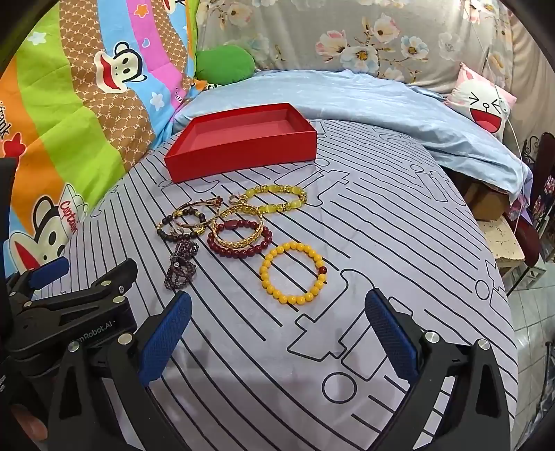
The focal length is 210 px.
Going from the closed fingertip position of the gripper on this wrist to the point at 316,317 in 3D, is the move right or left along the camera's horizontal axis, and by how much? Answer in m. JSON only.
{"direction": "right", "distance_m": 0.030}

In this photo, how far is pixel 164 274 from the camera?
0.201m

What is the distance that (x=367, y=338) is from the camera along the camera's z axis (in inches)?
5.75

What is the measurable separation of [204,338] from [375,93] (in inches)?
36.52

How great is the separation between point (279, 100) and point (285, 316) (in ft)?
1.864

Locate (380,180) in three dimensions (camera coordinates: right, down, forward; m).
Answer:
(0.148, -0.077, 0.284)

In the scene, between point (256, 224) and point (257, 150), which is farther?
point (257, 150)

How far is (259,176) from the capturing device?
306 mm

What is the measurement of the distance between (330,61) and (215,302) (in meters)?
1.311

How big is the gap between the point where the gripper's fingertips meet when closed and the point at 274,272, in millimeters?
69

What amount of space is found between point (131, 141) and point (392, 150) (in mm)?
577

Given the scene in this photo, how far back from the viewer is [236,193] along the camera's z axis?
0.284 meters

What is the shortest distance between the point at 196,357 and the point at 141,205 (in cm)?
25.6

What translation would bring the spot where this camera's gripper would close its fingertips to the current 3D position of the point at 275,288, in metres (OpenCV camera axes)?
(-0.004, 0.011, 0.054)

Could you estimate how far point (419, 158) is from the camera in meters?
0.338

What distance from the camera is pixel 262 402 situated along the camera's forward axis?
0.118 meters

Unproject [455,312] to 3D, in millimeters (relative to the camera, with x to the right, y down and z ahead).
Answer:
(170, 75, 143)

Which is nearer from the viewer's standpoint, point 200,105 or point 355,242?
point 355,242

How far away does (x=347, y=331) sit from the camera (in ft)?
0.499

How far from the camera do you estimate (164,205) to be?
0.924 ft

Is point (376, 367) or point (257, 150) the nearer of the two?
point (376, 367)

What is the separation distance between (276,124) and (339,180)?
0.879 ft

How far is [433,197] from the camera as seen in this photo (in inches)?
9.91

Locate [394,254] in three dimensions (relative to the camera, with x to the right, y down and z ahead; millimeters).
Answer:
(120, 21, 198)

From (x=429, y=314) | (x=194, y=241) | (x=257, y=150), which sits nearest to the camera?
(x=429, y=314)

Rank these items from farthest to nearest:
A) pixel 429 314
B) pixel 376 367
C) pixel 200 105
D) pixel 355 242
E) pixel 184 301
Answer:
pixel 200 105 > pixel 355 242 > pixel 429 314 > pixel 376 367 > pixel 184 301

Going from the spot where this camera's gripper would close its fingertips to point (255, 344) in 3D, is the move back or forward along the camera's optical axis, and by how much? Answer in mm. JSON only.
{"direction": "forward", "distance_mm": 22}
